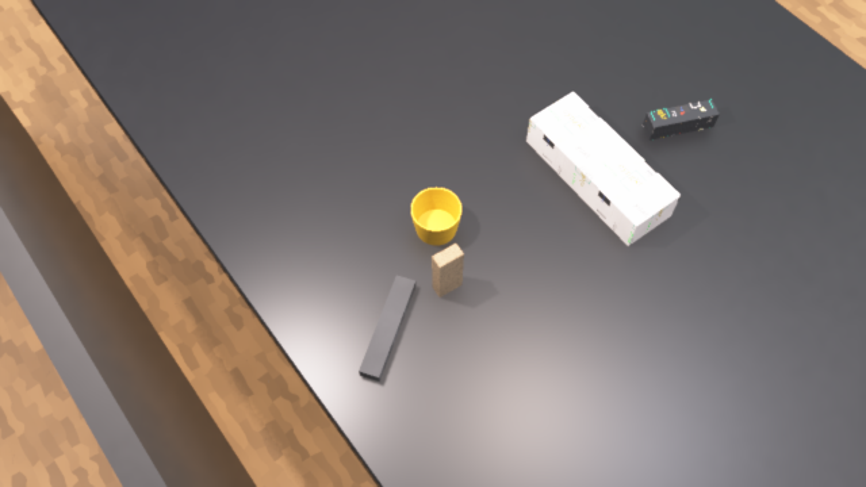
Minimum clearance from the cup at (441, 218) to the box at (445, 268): 3 centimetres
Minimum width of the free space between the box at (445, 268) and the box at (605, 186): 17 centimetres
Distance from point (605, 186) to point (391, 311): 26 centimetres
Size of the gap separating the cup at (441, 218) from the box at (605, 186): 12 centimetres
